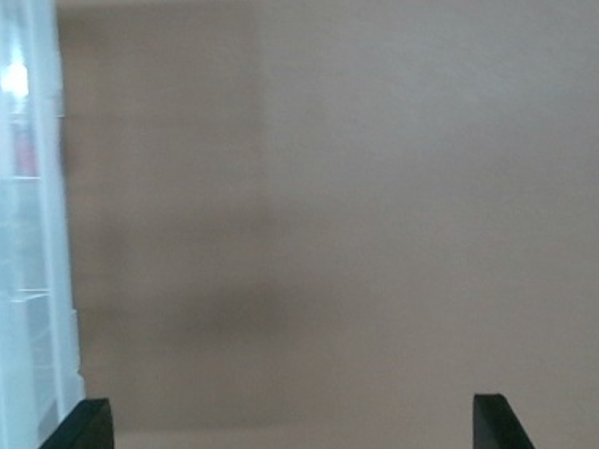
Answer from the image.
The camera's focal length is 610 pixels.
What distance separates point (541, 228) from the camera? Around 573 mm
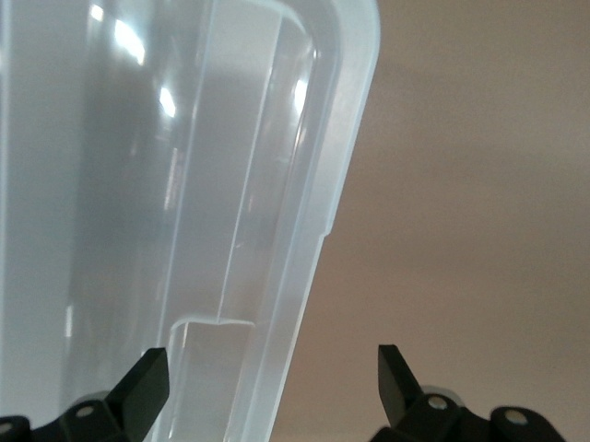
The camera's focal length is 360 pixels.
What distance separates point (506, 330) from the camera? Around 425 mm
